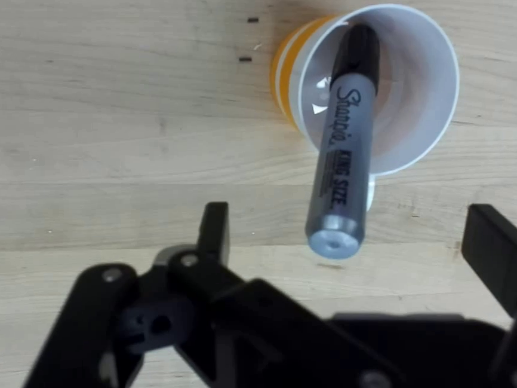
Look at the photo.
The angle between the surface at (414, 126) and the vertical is 13 degrees.
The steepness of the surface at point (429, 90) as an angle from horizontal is 82 degrees.
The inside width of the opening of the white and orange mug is 6.6 cm.
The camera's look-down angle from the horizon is 68 degrees.
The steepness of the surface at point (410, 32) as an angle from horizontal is 83 degrees.
